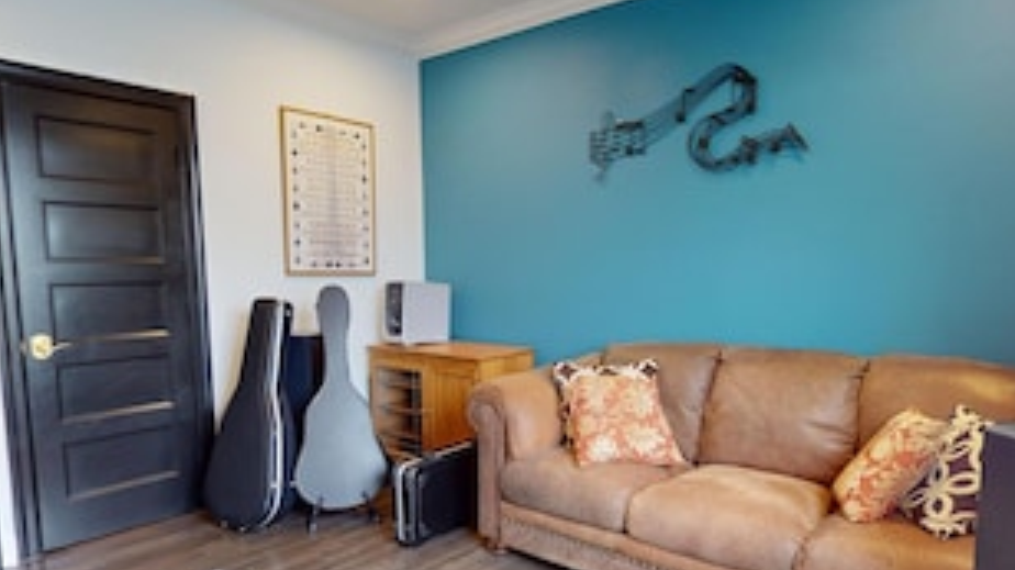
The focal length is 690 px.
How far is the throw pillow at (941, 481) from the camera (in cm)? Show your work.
Opposite edges: (986, 419), (924, 531)
Real size ≈ 37.7 cm
Apparent size = sqrt((986 - 924)^2 + (531 - 419)^2) = 128 px
Depth = focal length * real size / apparent size = 690 * 37.7 / 128 = 203.2 cm
